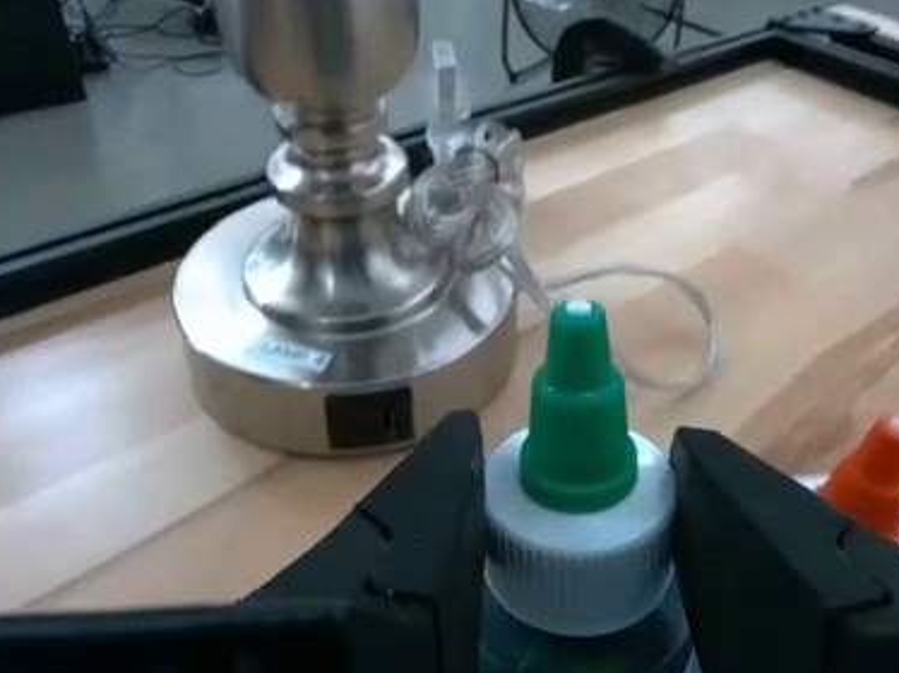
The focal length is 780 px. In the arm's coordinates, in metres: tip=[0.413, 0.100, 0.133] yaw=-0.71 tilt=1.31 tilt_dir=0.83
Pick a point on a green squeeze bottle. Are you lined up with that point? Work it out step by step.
Green squeeze bottle: pixel (578, 419)
Spot straight below the gripper: (588, 452)
Gap right in the image ≈ -0.005 m
Gap up in the image ≈ -0.010 m, after correcting for the viewing angle (in raw pixels, the point is above the landing spot)
Image right, in the arm's axes = (cos(yaw), sin(yaw)) = (cos(-0.71), sin(-0.71)) = (0.758, -0.652)
Image up, in the arm's axes = (-sin(yaw), cos(yaw)) = (0.652, 0.758)
Move = gap right × image right + gap up × image up = -0.005 × (0.758, -0.652) + (-0.010) × (0.652, 0.758) = (-0.010, -0.004) m
New position = tip + move = (0.413, 0.100) + (-0.010, -0.004) = (0.403, 0.096) m
Length of the move = √((-0.010)² + (-0.004)²) = 0.011 m
Lined up (within 0.02 m)? 0.011 < 0.02, so yes
